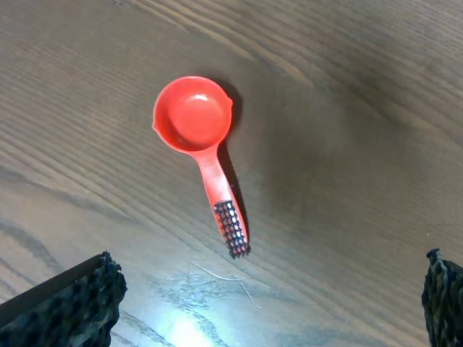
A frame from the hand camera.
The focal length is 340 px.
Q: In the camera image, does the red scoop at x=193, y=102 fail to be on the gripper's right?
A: yes
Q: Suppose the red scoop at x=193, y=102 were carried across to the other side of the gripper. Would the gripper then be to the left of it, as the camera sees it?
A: yes
